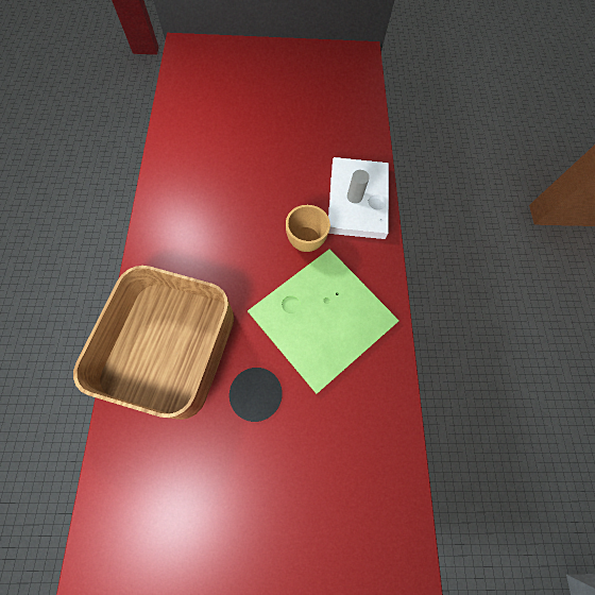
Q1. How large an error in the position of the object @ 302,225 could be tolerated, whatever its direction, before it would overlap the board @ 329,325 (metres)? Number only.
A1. 0.016

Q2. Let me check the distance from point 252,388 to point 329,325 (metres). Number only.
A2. 0.189

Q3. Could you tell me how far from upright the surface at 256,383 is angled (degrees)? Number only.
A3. 90

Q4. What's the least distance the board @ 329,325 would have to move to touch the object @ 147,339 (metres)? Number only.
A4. 0.029

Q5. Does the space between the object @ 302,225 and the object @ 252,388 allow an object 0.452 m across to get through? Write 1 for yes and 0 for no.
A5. 0

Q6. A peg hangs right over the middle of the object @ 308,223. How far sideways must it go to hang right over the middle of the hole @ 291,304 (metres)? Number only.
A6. 0.154

